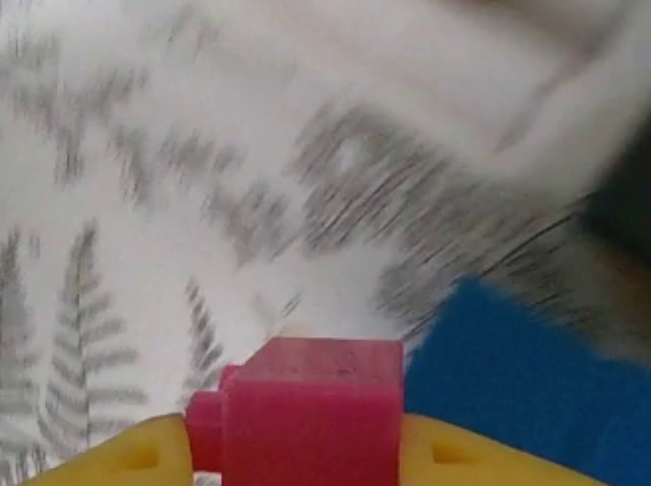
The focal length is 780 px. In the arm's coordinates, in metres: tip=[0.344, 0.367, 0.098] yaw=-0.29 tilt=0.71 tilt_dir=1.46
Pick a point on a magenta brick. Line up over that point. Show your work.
Magenta brick: at (313, 427)
Where the gripper would land: (292, 461)
Offset right in the image ≈ 0.004 m
Offset up in the image ≈ 0.004 m
Image right, in the arm's axes = (cos(yaw), sin(yaw)) = (cos(-0.29), sin(-0.29)) = (0.958, -0.286)
Image up, in the arm's axes = (-sin(yaw), cos(yaw)) = (0.286, 0.958)
Move = offset right × image right + offset up × image up = 0.004 × (0.958, -0.286) + 0.004 × (0.286, 0.958) = (0.005, 0.003) m
New position = tip + move = (0.344, 0.367) + (0.005, 0.003) = (0.349, 0.370) m
Length of the move = √(0.005² + 0.003²) = 0.006 m
Lined up to begin with (within 0.02 m)? 0.006 < 0.02, so yes
